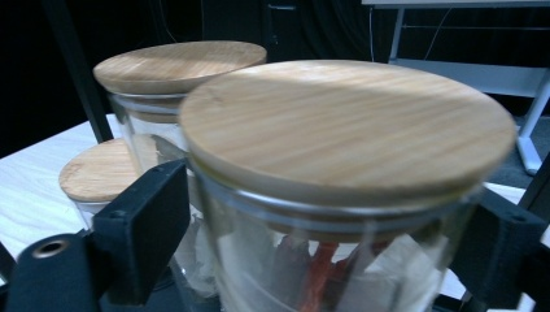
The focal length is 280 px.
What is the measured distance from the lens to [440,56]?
1634mm

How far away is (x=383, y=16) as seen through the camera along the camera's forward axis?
1633 millimetres

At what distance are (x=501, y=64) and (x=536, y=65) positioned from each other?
5.96 inches

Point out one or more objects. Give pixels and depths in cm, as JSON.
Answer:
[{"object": "tall jar", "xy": [178, 64], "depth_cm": 10.5}, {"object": "short jar", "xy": [100, 172], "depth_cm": 16.3}]

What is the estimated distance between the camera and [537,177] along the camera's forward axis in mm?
121

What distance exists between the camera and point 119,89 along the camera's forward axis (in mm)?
95

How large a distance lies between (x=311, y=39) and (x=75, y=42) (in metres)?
1.85

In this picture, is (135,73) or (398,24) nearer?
(135,73)

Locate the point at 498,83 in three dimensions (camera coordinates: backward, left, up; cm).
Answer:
(-152.7, -122.5, 39.2)

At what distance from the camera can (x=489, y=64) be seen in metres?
1.57

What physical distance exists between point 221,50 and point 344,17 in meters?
1.85

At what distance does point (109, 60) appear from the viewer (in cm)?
11.6

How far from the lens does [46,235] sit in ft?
0.87

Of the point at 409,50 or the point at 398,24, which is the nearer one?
the point at 398,24

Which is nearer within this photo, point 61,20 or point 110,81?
point 110,81

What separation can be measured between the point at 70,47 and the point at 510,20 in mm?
1963

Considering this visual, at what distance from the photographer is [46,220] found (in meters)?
0.28

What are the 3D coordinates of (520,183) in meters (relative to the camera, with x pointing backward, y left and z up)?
(-1.256, -1.105, -0.127)
